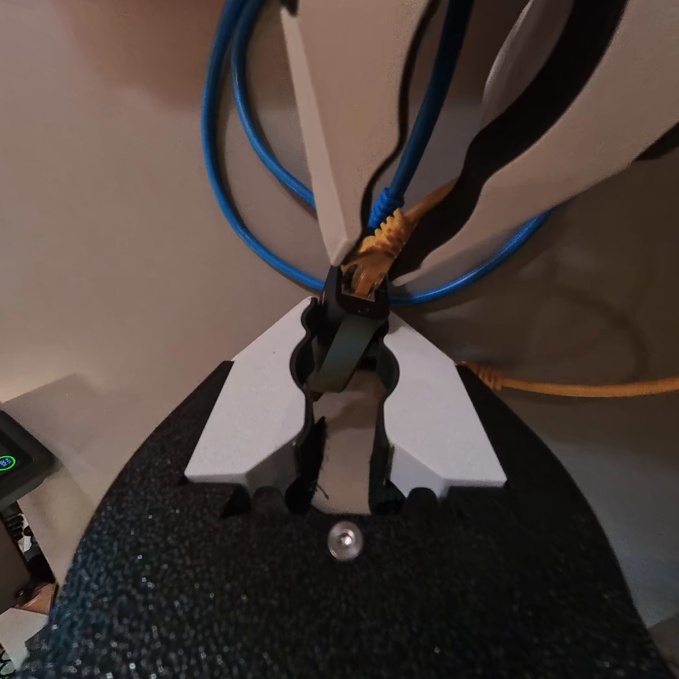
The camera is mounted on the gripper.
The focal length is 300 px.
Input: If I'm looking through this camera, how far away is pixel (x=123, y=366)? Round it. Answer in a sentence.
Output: Pixel (x=123, y=366) is at a depth of 9 in.
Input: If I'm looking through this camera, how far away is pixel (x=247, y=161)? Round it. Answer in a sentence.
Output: Pixel (x=247, y=161) is at a depth of 6 in.
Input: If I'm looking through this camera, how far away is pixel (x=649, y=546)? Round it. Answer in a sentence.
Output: Pixel (x=649, y=546) is at a depth of 7 in.
